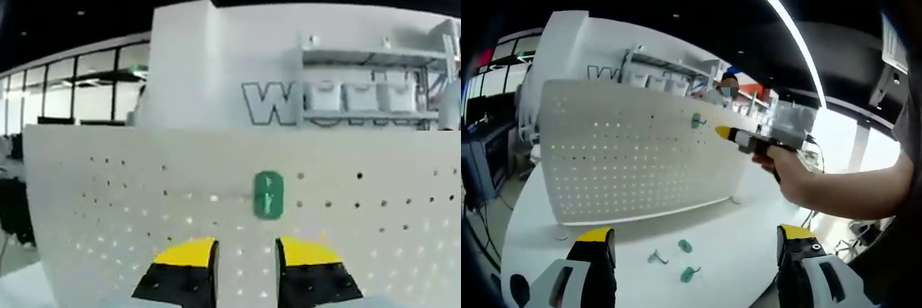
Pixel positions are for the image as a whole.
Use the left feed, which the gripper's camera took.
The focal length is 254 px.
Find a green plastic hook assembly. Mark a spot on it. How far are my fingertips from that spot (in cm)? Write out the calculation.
Where the fingertips would meet: at (267, 224), depth: about 12.8 cm
Green plastic hook assembly: at (268, 194), depth: about 21.4 cm
Ahead = object depth - fingertip depth = 21.4 - 12.8 = 8.6 cm
Right of the fingertips: about 0.8 cm
Down from the fingertips: about 0.9 cm
Total distance = sqrt(ahead^2 + right^2 + down^2) = sqrt(8.6^2 + 0.8^2 + 0.9^2) = 8.7 cm
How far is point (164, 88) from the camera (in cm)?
269.2
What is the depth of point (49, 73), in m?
4.04
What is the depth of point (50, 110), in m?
3.98
